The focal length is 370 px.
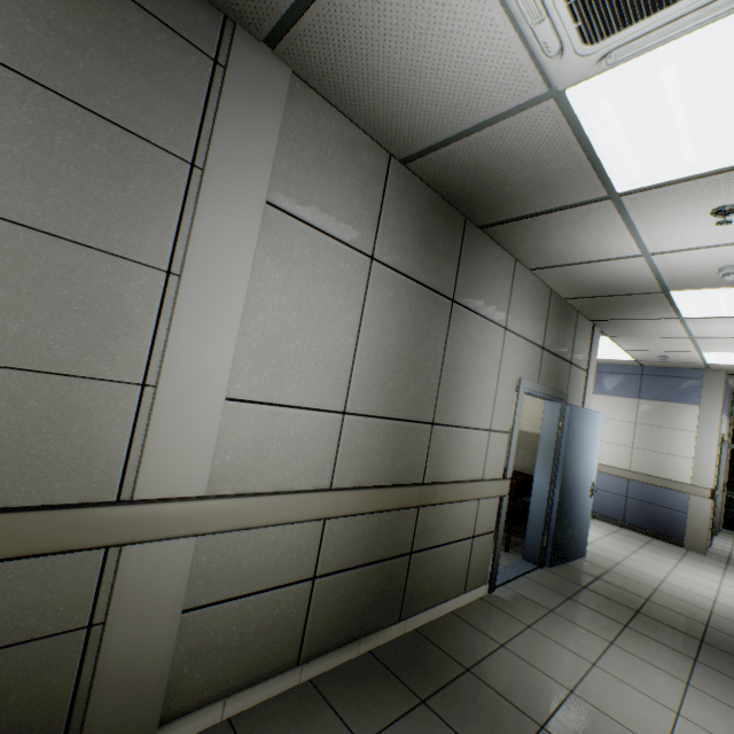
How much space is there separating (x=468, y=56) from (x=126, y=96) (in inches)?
56.5

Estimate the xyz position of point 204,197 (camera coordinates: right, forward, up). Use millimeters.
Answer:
(-717, 1621, 747)

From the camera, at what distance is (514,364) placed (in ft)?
12.3

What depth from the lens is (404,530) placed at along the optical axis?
2.75 m

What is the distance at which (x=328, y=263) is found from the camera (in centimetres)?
212

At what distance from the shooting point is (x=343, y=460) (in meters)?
2.30

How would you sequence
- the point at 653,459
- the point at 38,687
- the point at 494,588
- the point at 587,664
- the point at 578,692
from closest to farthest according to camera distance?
the point at 38,687
the point at 578,692
the point at 587,664
the point at 494,588
the point at 653,459

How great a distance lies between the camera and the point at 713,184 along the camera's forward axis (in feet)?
6.98

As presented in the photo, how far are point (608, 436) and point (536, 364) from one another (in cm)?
511

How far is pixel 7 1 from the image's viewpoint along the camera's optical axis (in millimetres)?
1196

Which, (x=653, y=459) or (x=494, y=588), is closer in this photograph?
(x=494, y=588)

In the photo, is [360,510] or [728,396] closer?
[360,510]

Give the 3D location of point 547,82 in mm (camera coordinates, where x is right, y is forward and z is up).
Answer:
(833, 1692, 1314)

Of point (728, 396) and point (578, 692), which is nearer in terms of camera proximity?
point (578, 692)

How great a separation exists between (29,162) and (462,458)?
10.4 feet

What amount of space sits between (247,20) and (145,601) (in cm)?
259

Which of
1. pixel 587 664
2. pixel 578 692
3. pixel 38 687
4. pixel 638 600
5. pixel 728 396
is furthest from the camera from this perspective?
pixel 728 396

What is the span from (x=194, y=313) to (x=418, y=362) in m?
1.60

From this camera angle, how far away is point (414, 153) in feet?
7.61

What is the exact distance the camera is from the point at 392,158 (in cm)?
241

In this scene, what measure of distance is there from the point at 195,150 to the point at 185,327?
30.5 inches

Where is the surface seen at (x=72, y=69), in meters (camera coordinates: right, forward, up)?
(-1.05, 1.32, 1.07)

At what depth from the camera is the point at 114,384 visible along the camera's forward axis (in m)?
1.46
